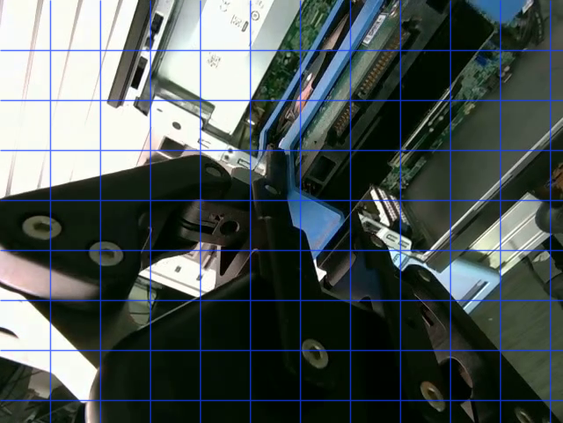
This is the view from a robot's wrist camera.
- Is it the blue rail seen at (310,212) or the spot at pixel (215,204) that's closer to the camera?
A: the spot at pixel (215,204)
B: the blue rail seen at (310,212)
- A: the spot at pixel (215,204)
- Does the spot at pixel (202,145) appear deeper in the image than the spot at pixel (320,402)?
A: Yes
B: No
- A: Yes
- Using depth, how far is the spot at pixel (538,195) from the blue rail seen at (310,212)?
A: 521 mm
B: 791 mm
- A: 521 mm
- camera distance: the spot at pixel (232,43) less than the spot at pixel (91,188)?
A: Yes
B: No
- B: No
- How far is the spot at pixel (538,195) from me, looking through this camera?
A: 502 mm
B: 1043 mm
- A: 502 mm
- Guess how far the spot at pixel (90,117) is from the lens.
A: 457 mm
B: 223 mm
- A: 457 mm
